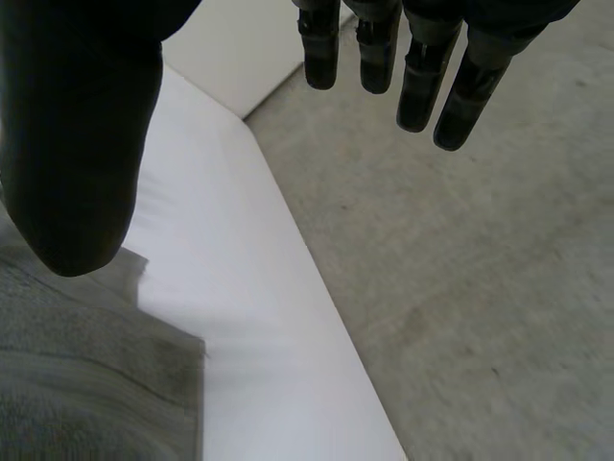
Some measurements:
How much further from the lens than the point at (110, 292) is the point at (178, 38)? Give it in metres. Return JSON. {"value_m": 0.384}
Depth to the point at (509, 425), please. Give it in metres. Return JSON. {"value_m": 0.475}
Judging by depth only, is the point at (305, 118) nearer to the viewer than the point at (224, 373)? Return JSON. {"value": false}
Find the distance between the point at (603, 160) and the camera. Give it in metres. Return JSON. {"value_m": 0.492}
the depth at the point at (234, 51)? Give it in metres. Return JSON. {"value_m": 0.748}
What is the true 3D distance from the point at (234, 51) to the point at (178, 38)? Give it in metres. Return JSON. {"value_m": 0.112}
